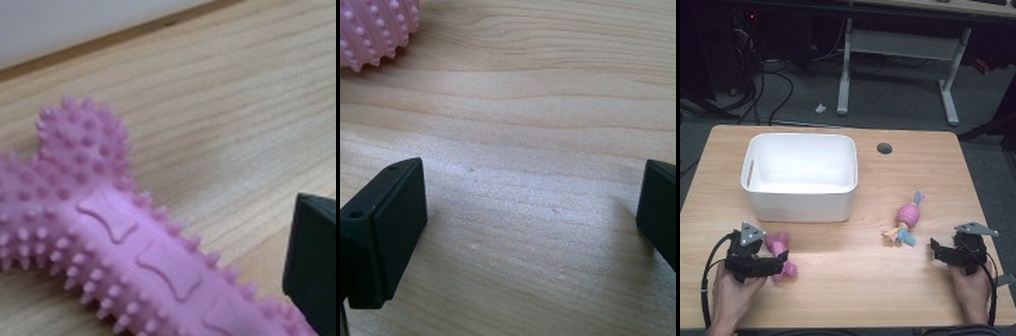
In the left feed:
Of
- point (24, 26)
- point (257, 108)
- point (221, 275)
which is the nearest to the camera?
point (221, 275)

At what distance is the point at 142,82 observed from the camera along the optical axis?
7.26 inches

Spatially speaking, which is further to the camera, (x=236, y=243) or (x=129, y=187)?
(x=236, y=243)

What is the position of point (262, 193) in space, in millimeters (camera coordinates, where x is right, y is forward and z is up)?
(31, 171, -9)

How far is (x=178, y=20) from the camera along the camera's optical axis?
20.7 centimetres

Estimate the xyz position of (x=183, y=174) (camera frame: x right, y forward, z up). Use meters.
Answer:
(0.004, 0.167, -0.002)

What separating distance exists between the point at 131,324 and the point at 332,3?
18.3cm

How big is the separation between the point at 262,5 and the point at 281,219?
10.6 centimetres

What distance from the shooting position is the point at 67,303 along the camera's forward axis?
0.436ft

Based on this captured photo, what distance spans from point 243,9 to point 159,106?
2.76 inches

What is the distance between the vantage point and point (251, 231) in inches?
6.35

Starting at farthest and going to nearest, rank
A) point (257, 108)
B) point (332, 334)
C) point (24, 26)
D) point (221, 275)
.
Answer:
1. point (257, 108)
2. point (24, 26)
3. point (221, 275)
4. point (332, 334)

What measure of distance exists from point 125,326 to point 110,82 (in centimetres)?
9.6

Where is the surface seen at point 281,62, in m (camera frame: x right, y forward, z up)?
(0.045, 0.207, 0.043)

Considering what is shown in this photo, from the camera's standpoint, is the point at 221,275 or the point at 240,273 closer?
the point at 221,275

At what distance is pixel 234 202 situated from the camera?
0.17 meters

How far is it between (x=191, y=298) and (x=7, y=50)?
10.1 cm

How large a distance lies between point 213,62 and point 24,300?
122mm

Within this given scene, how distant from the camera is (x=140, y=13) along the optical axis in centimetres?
18.1

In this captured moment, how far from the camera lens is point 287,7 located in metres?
0.23

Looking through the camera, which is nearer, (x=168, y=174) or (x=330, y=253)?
(x=330, y=253)

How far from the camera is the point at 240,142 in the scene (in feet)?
0.59

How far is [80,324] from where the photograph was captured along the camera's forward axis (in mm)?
131
